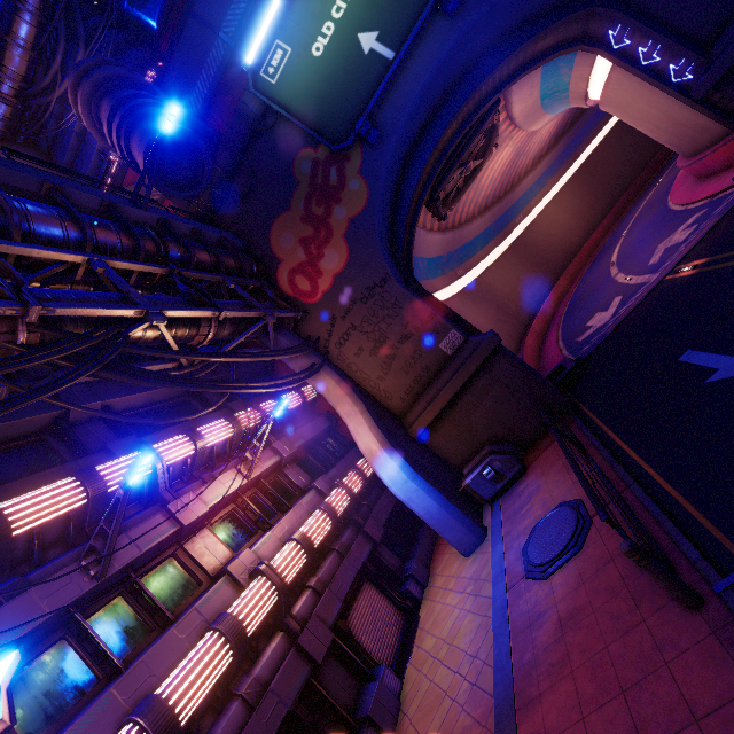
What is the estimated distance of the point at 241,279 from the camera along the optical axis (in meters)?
14.9

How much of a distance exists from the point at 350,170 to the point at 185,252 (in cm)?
760

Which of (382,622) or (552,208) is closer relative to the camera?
(382,622)

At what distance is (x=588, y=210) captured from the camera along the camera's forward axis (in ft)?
146

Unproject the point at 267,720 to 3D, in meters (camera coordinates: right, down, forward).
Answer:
(-1.99, 7.09, 7.36)

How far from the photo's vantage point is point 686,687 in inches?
167

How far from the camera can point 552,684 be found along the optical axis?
5809 millimetres

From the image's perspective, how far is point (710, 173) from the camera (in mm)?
20062

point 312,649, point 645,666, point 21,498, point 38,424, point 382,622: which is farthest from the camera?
point 382,622

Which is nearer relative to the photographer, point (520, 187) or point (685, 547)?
point (685, 547)

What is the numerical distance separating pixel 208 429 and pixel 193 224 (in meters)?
7.98

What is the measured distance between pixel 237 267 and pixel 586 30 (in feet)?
59.4

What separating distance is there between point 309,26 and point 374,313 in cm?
1157

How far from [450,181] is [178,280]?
17035 mm

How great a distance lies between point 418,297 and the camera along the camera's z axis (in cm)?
1539

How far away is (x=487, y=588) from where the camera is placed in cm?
948

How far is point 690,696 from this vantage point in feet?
13.6

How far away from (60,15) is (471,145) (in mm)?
32022

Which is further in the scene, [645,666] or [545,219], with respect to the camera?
[545,219]

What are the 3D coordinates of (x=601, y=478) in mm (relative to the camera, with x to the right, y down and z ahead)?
(5517, 2630, 8633)

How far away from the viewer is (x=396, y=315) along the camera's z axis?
15.6 meters

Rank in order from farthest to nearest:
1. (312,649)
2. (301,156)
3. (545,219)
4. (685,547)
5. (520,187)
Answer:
(545,219) > (520,187) > (301,156) > (312,649) > (685,547)

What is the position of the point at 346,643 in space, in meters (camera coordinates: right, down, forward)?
(-0.56, 7.66, 10.16)
